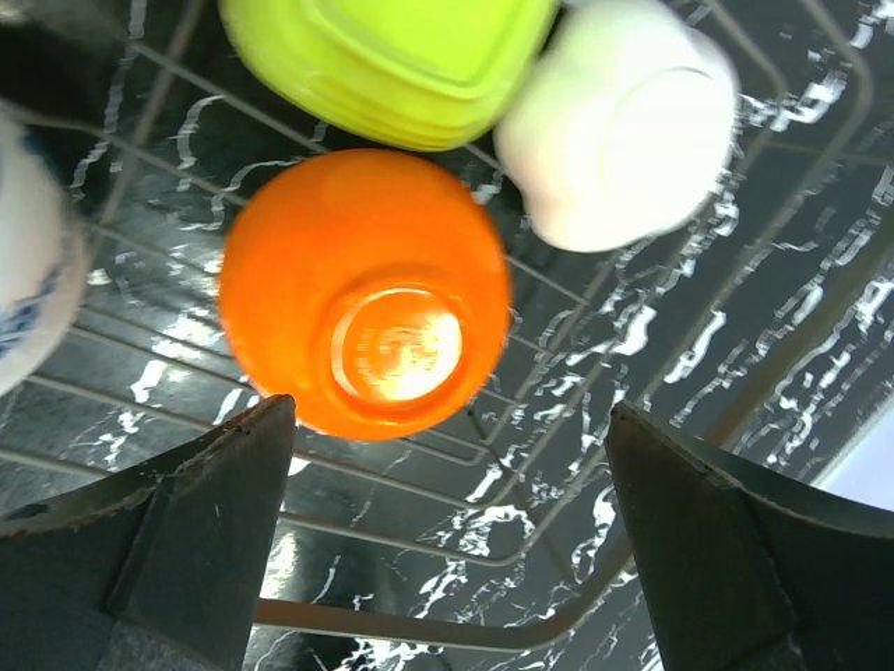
Input: Looking at the orange bowl located at [365, 276], how wide is it?
A: 11 cm B: 2 cm C: 4 cm D: 6 cm
Output: A: 11 cm
Input: What distance is the orange bowl located at [365, 276] from the camera at?
A: 11 cm B: 17 cm
Output: B: 17 cm
Input: Range to the white bowl located at [612, 139]?
A: 11 cm B: 19 cm
Output: B: 19 cm
